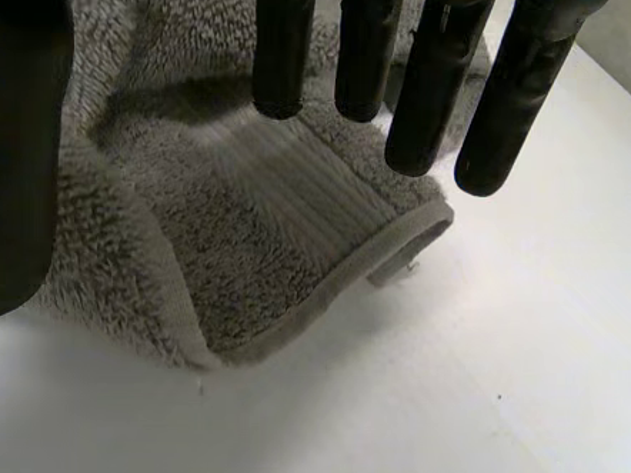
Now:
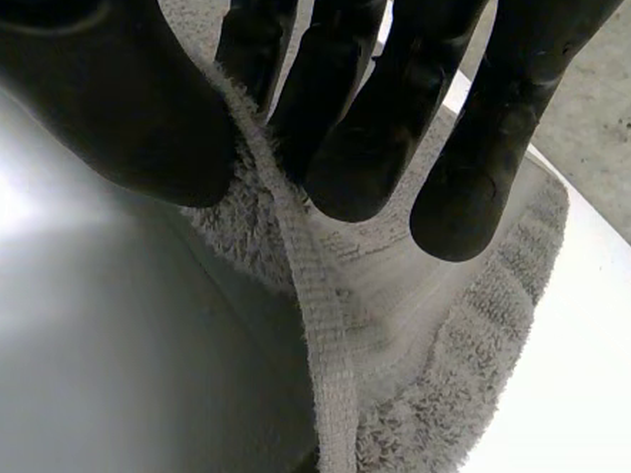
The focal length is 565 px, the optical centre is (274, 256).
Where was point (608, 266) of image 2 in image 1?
out of view
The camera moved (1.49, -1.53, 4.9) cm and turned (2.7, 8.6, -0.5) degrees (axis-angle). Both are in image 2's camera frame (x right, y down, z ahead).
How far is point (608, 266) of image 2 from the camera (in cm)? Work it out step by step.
Match in image 1: out of view, so can't triangulate
Depth ~ 49.2 cm
